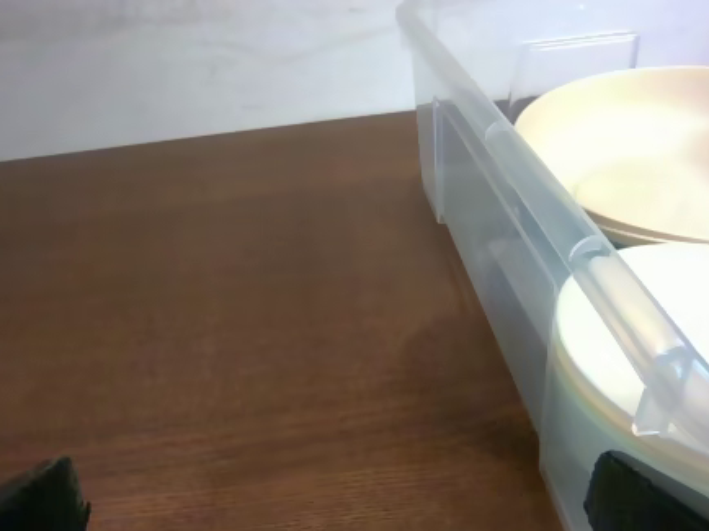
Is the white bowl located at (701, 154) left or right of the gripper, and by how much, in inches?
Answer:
9.8 right
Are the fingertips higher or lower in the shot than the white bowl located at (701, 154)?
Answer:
lower
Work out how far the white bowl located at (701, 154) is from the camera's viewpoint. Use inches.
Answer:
14.2
